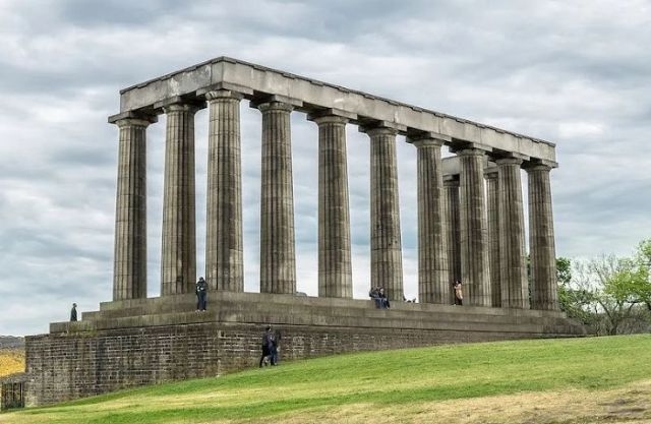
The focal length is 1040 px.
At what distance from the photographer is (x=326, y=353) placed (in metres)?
52.2

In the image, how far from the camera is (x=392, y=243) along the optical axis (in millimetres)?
64562

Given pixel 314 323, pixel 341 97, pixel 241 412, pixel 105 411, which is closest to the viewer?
pixel 241 412

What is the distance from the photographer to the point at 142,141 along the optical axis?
64.1 metres

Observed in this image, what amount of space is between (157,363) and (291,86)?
18437 millimetres

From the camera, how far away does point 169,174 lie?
2327 inches

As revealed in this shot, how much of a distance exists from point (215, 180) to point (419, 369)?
2118 centimetres

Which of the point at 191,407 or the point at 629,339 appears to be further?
the point at 629,339

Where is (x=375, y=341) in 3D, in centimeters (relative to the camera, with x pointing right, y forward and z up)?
(263, 5453, -675)

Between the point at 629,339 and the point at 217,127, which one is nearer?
the point at 629,339

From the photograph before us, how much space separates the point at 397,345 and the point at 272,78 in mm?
16515

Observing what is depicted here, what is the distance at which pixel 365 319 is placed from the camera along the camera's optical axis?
54562mm

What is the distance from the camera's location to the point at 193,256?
193 ft

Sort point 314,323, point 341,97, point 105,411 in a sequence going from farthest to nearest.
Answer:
point 341,97 → point 314,323 → point 105,411

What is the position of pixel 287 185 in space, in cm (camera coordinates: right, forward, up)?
(-213, 5831, 148)

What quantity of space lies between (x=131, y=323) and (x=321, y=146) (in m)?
16.7

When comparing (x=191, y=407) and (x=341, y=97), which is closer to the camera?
(x=191, y=407)

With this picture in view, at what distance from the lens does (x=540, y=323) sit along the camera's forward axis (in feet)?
235

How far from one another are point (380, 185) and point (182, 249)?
13.9 m

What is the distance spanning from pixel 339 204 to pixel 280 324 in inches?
498

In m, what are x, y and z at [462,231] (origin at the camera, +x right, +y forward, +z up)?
(9.58, 73.12, -1.35)

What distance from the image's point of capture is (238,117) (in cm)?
5681

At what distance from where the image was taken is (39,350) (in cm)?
5800
